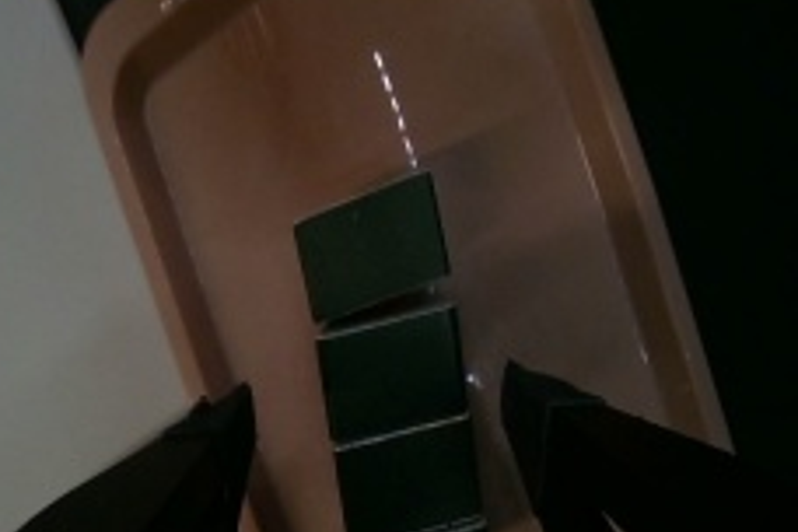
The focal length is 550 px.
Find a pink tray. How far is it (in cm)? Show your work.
Pixel: (218, 103)
Edges: (210, 394), (663, 236)
Size in the image = √((663 − 210)² + (394 − 236)²) = 480 px
Real size ≈ 14.7 cm
Depth = focal length × real size / size in the image = 550 × 14.7 / 480 = 16.8 cm
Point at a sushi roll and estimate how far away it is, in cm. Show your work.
Pixel: (390, 418)
Edges: (325, 389), (461, 357)
Size in the image = √((461 − 325)² + (389 − 357)²) = 140 px
Real size ≈ 3.7 cm
Depth = focal length × real size / size in the image = 550 × 3.7 / 140 = 14.5 cm
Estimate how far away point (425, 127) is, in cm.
17.7
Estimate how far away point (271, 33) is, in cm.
17.5
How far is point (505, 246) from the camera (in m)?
0.179
